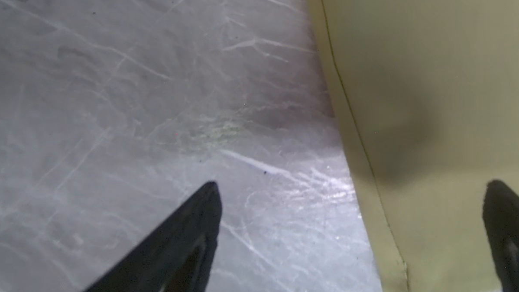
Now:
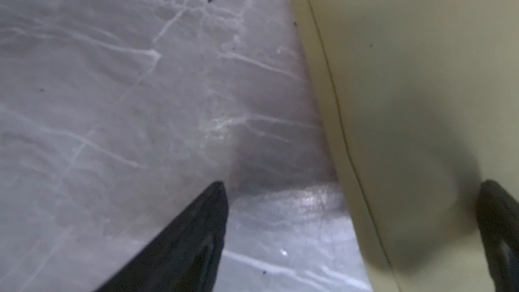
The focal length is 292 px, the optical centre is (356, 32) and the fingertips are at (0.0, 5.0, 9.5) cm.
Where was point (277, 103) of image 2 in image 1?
[279, 30]
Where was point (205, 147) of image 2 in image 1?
[221, 64]
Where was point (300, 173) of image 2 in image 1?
[297, 89]
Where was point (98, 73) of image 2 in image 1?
[140, 0]
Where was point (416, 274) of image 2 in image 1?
[396, 185]
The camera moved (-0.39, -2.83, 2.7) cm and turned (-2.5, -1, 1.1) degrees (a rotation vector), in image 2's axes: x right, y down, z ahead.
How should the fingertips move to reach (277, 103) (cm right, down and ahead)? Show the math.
Same point in image 1: (279, 30)
Lens distortion: small
With the camera's turn undone = (279, 30) rotated by (2.5, 1, -1.1) degrees = (284, 19)
Disparity in y = 19 - 103 = -84 px
Pixels from centre = 19 - 32 = -13 px
Depth = (focal length × move down - pixels from centre × move ahead) / disparity = (292 × (-2.83) - (-13) × 2.7) / (-84) = (-826.36 - (-35.1)) / (-84) = -791.26 / (-84) = 9.4 cm
Right of the camera ≈ -2.5 cm
Down from the camera ≈ 2.1 cm
From the fingertips = (right, down, depth) - fingertips = (-2.5, 2.1, 9.4) - (0.0, 5.0, 9.5) = (-2.5, -2.9, -0.1) cm
If I closed now, would that point be between the fingertips? no
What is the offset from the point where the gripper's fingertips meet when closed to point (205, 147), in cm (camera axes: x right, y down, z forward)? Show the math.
Same point in image 1: (221, 64)
Lens distortion: small
With the camera's turn undone = (221, 64) rotated by (2.5, 1, -1.1) degrees = (228, 53)
Disparity in y = 53 - 147 = -94 px
Pixels from centre = 53 - 32 = 21 px
Depth = (focal length × move down - pixels from centre × move ahead) / disparity = (292 × (-2.83) - 21 × 2.7) / (-94) = (-826.36 - 56.7) / (-94) = -883.06 / (-94) = 9.4 cm
Right of the camera ≈ -4.8 cm
Down from the camera ≈ 3.5 cm
From the fingertips = (right, down, depth) - fingertips = (-4.8, 3.5, 9.4) - (0.0, 5.0, 9.5) = (-4.8, -1.5, -0.1) cm
If I closed now, would that point be between the fingertips? maybe
